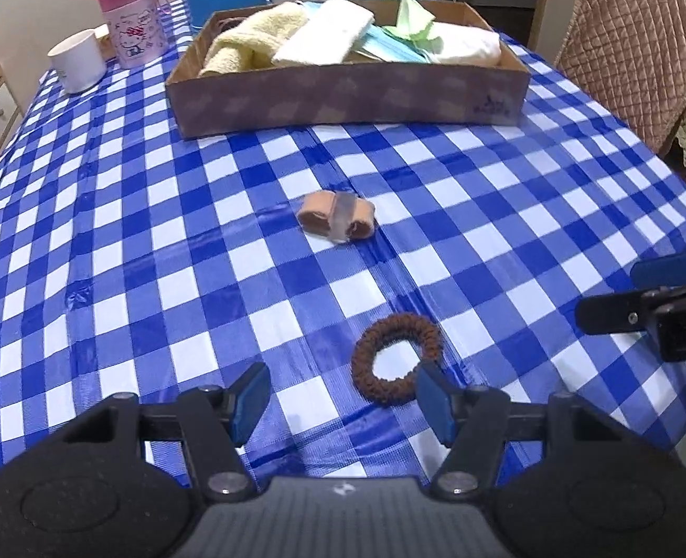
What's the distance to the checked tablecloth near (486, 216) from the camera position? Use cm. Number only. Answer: 28.5
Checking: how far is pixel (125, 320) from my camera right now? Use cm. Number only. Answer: 24.3
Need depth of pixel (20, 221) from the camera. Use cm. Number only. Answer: 30.8
